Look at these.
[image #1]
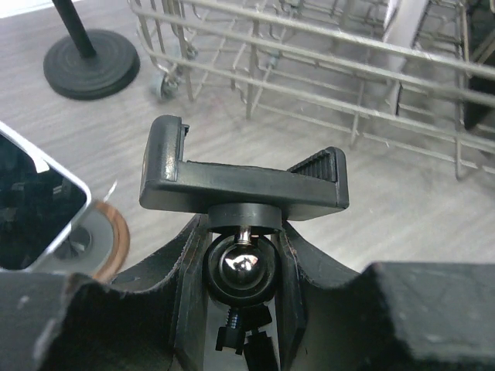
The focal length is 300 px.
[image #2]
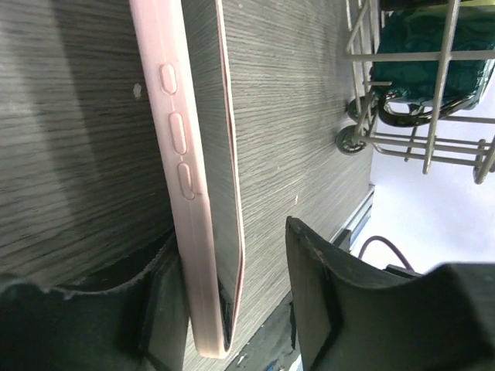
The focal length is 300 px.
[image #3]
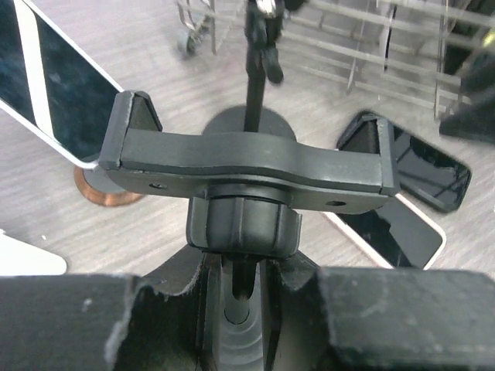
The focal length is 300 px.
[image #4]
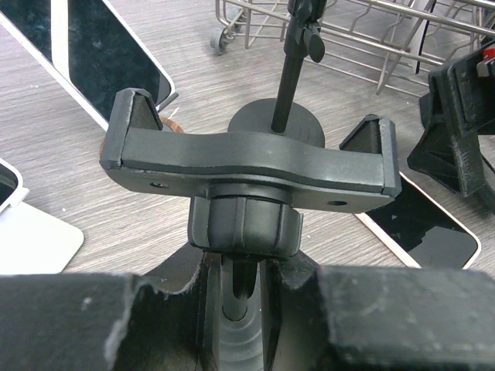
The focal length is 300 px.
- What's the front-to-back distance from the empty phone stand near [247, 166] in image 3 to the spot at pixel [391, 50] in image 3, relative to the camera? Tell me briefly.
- Around 38.4 centimeters, I think.
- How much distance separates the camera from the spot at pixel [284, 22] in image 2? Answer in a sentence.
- The depth is 20.1 centimeters.
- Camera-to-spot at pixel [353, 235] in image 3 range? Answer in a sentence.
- That's 30.8 centimeters.
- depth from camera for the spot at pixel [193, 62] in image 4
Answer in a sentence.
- It's 41.6 centimeters away.
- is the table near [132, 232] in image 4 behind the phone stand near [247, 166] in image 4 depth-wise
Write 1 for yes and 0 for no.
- 1
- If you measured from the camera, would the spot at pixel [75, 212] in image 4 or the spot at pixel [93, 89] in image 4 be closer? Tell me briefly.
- the spot at pixel [93, 89] in image 4
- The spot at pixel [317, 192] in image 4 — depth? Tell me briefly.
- 8.0 centimeters, roughly.
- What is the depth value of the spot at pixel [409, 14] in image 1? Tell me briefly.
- 23.0 centimeters from the camera.
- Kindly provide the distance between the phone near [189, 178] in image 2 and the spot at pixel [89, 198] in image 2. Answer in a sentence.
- The distance is about 4.1 centimeters.
